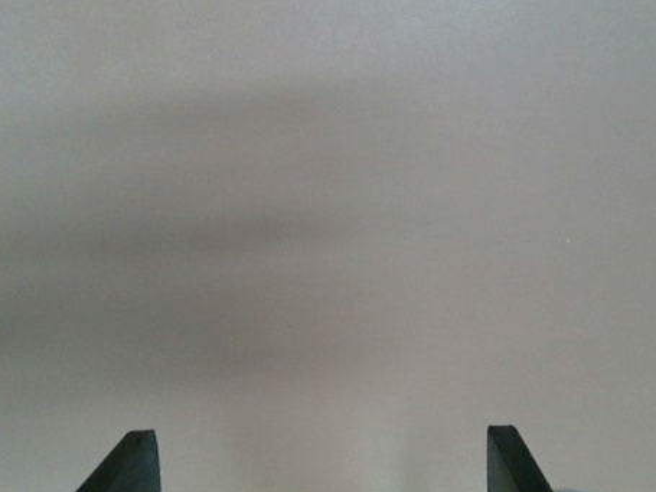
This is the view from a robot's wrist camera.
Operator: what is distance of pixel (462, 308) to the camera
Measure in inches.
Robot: Roughly 22.5 inches
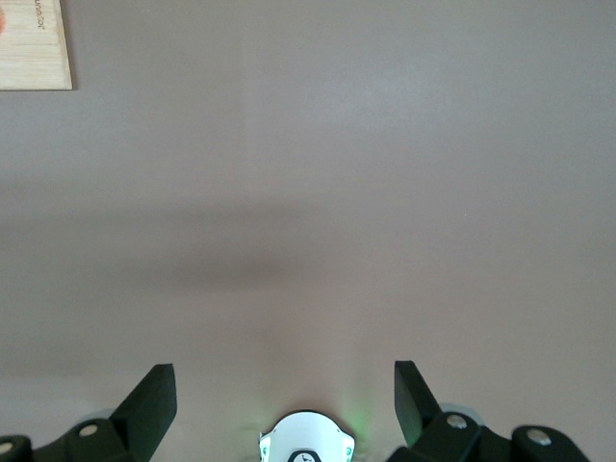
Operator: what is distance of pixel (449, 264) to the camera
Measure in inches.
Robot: Roughly 25.7 inches
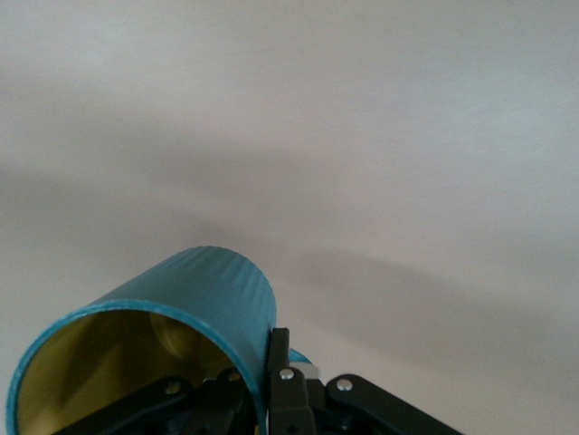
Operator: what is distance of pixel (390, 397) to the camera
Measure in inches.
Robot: Roughly 4.1 inches
